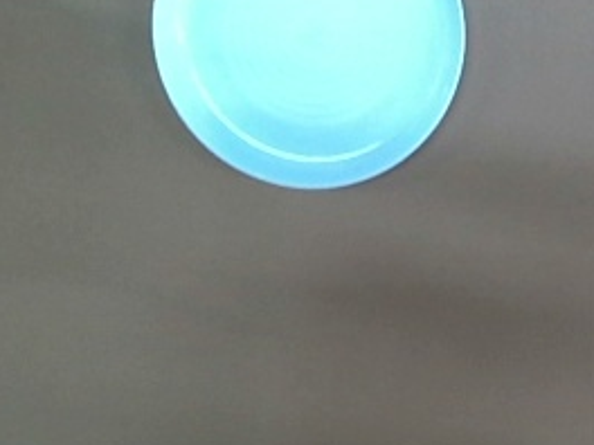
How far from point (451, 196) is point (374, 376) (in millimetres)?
133

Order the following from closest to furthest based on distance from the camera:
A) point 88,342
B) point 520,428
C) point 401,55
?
point 401,55
point 520,428
point 88,342

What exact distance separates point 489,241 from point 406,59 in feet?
0.417

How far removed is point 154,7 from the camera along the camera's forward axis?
0.540m

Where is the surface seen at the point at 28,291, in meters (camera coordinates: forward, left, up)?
(0.616, 0.172, -0.044)

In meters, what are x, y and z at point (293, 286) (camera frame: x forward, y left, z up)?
(0.581, 0.000, -0.042)

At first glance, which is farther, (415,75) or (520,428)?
(520,428)

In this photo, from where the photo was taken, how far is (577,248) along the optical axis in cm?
53.9

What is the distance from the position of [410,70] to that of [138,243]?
20.9 cm

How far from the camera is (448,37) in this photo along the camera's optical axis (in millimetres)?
517

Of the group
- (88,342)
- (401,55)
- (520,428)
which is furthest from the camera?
(88,342)

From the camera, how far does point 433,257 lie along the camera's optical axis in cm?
55.8

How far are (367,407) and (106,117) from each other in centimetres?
25.2

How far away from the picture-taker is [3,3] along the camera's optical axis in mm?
572

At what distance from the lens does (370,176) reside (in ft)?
1.774

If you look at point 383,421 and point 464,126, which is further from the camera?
point 383,421

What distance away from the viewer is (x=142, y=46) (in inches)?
22.13

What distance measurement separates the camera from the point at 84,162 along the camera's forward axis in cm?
58.7

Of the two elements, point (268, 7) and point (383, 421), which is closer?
point (268, 7)

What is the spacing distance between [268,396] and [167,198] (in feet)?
0.484

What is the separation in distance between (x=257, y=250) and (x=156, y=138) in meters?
0.095

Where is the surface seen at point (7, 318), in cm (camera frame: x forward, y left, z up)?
(62.3, 18.6, -6.2)

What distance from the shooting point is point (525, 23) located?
0.513m
